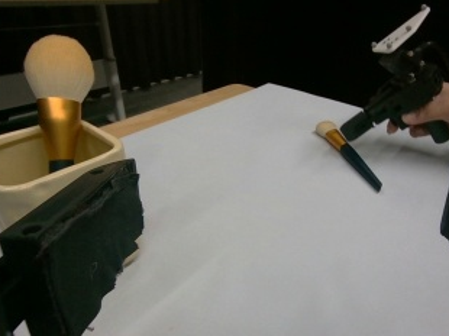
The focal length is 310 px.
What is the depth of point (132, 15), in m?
2.09
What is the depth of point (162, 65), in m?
2.44
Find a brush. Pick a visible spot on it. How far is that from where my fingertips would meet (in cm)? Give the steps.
Where the fingertips would meet: at (290, 180), depth ≈ 11.2 cm
Brush: at (58, 68), depth ≈ 22.7 cm
Ahead = object depth - fingertip depth = 22.7 - 11.2 = 11.5 cm
Right of the fingertips ≈ -15.8 cm
Down from the fingertips ≈ -7.4 cm
Distance = sqrt(ahead^2 + right^2 + down^2) = sqrt(11.5^2 + (-15.8)^2 + (-7.4)^2) = 20.9 cm
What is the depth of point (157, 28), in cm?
227.4
